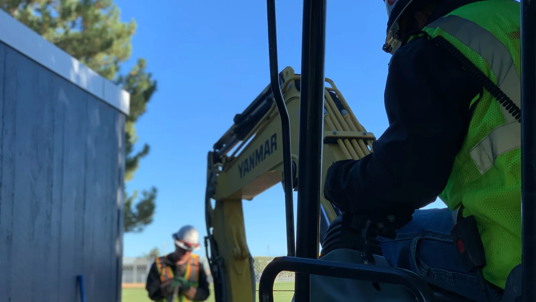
viewer distance to the coiled black cord = 1.90 m
the black glove at (336,187) distance from lens = 2.15 m
the black glove at (336,187)–the coiled black cord at (479,77) distance = 0.47 m
viewer distance to pixel (433,84) = 1.96 m
